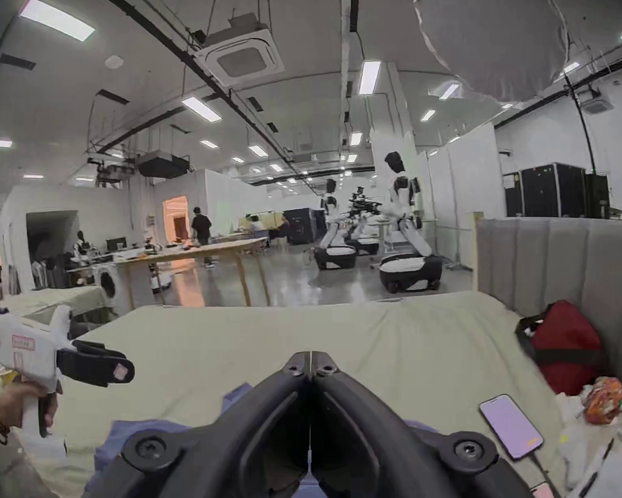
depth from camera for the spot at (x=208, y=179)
689.5 centimetres
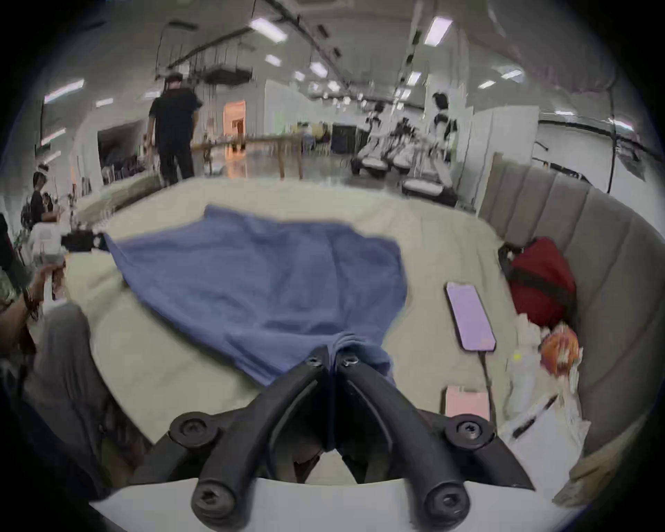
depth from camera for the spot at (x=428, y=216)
71.0 centimetres
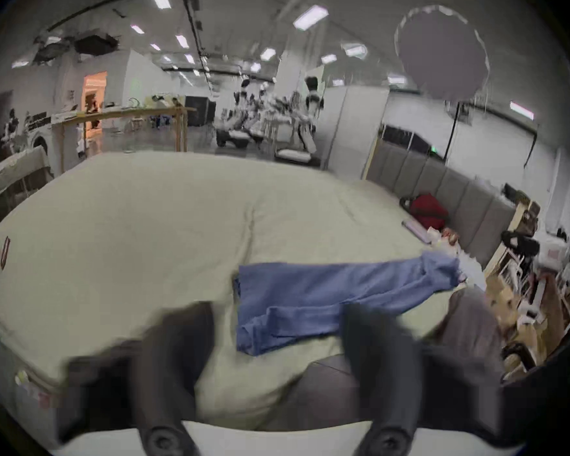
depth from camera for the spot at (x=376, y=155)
127.2 centimetres
